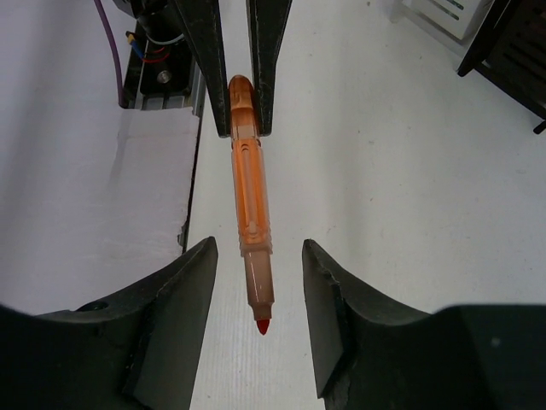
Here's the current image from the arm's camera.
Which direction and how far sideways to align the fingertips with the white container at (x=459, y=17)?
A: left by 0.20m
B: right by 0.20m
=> B
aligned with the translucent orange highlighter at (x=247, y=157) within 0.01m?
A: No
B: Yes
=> A
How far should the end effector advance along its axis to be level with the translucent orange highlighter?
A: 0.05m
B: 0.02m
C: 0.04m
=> B
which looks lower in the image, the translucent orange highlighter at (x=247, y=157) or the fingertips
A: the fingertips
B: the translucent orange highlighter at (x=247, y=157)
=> A
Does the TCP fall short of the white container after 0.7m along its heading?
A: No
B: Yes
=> A
